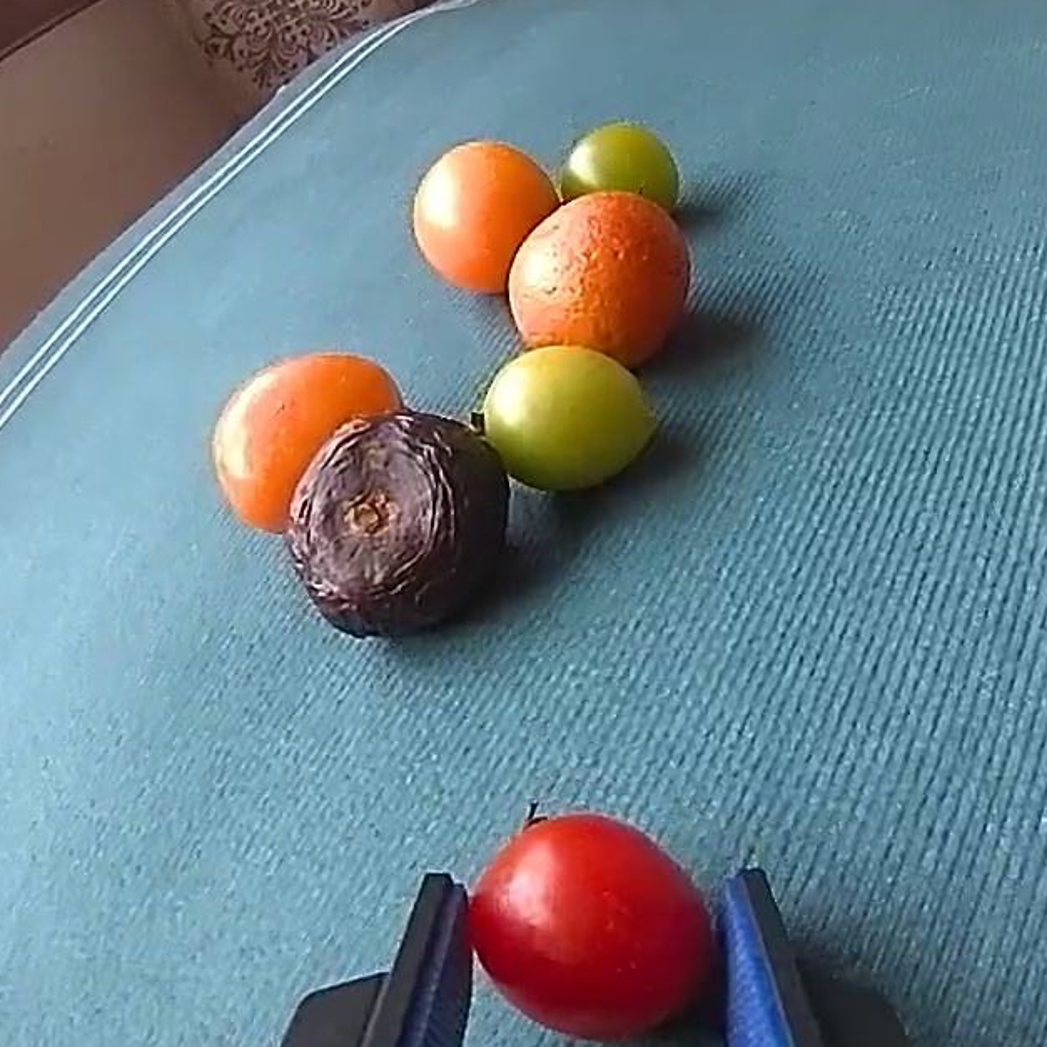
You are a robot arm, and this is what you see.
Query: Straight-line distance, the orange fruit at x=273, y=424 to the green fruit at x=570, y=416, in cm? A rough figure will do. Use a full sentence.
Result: The estimated distance from the green fruit at x=570, y=416 to the orange fruit at x=273, y=424 is 6 cm.
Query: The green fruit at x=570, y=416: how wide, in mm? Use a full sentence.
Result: To grasp the green fruit at x=570, y=416, the gripper must open about 28 mm.
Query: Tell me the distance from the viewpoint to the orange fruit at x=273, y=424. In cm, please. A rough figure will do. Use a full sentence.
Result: Looking through the camera, the orange fruit at x=273, y=424 is about 20 cm away.
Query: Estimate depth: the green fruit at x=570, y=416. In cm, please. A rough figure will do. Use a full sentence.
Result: The distance from the camera to the green fruit at x=570, y=416 is 18 cm.
